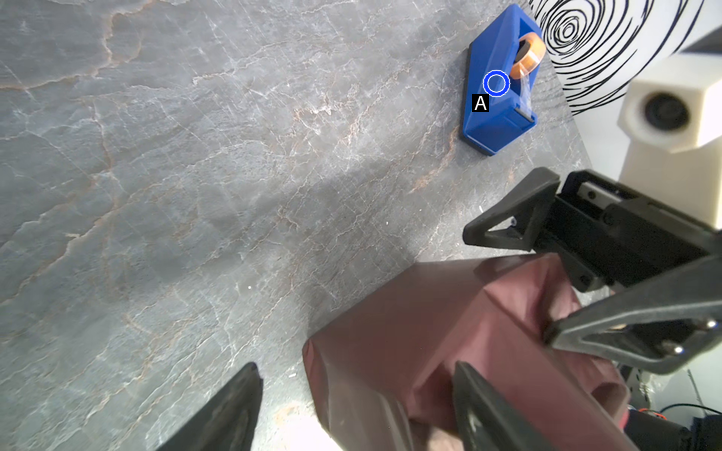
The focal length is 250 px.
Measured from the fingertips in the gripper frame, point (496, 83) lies 16.2 centimeters right, 9.7 centimeters up and 27.3 centimeters forward.
